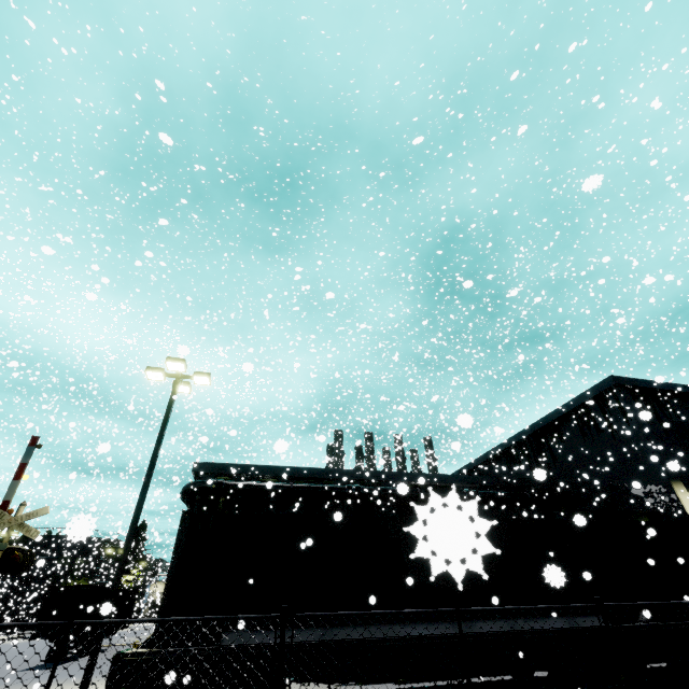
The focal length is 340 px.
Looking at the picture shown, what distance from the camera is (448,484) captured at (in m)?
29.2

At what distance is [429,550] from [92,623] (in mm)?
4469

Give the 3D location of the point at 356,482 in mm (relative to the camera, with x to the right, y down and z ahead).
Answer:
(995, 11118, 27688)

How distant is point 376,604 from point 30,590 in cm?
7127

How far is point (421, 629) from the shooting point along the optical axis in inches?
327

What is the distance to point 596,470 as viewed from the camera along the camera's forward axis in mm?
27797

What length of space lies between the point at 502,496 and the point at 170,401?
27.0 metres

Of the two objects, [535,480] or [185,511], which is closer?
[185,511]

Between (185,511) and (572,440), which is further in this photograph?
(572,440)

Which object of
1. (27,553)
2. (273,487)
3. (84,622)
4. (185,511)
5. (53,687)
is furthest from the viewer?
(273,487)

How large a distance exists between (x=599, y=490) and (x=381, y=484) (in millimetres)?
17254

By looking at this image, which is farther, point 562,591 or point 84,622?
point 562,591

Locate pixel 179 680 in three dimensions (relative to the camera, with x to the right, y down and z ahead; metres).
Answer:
(-3.34, 6.81, 6.97)

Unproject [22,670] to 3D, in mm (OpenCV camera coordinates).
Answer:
(-16920, 17089, 18078)

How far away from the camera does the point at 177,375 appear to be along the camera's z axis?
551 inches

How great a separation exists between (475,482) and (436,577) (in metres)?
22.7

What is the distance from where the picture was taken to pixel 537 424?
108 ft

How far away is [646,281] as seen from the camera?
730cm

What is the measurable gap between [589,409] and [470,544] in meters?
35.4

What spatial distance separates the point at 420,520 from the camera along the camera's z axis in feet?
2.15

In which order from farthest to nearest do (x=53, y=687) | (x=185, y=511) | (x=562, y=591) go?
(x=53, y=687) → (x=562, y=591) → (x=185, y=511)

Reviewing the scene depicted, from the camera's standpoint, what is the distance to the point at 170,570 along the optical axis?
26.1 feet

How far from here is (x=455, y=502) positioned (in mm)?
658
